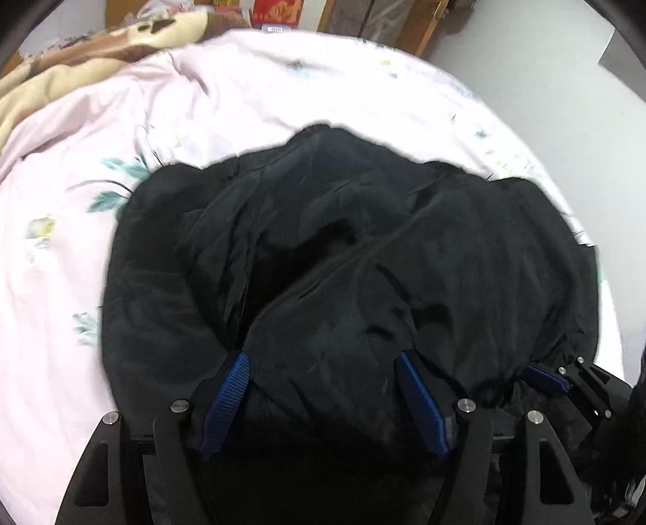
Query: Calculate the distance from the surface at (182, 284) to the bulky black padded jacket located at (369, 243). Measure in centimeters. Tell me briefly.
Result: Close to 11.9 centimeters.
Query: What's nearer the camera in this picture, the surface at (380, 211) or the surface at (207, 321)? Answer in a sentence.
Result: The nearer one is the surface at (207, 321).
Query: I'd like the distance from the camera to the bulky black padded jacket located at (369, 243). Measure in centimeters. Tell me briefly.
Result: Approximately 15.5 centimeters.
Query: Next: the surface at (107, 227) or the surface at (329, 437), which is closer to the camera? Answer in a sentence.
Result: The surface at (329, 437) is the nearer one.
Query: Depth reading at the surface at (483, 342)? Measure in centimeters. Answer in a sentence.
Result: It's about 13.1 centimeters away.
